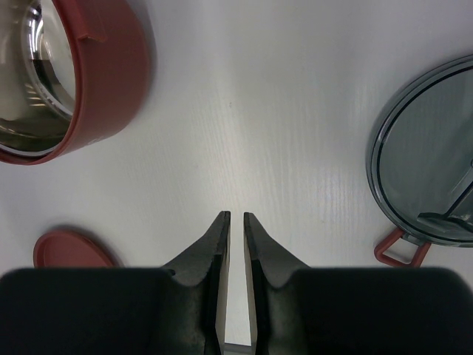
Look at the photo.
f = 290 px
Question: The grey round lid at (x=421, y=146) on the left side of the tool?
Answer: No.

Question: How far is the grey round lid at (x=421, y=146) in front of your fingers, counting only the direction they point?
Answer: Approx. 2.9 inches.

